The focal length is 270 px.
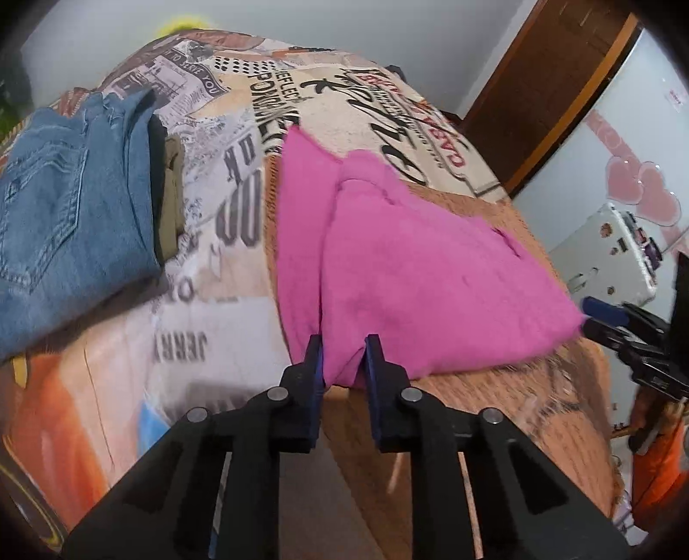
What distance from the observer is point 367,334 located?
119mm

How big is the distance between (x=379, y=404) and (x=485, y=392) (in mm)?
89

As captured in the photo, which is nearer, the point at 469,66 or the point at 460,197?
the point at 460,197

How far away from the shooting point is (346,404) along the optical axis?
10.9cm

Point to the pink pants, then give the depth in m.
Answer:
(409, 275), 0.139 m

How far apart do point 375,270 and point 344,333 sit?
4.0 cm

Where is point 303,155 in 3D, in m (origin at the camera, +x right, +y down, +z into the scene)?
(-0.029, -0.089, 0.175)

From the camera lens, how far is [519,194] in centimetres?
107.7

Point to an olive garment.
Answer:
(171, 202)

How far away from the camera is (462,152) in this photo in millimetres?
335

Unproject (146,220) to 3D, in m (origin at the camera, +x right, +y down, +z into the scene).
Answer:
(-0.130, -0.038, 0.136)

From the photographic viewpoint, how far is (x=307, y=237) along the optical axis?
0.147 m

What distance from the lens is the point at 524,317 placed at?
5.85 inches

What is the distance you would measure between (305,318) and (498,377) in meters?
0.119

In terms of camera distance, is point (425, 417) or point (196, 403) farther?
point (196, 403)

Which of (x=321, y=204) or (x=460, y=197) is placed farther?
(x=460, y=197)

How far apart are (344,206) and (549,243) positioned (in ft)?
4.266

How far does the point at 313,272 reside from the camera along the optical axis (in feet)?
0.455

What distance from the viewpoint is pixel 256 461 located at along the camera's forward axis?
0.165 feet
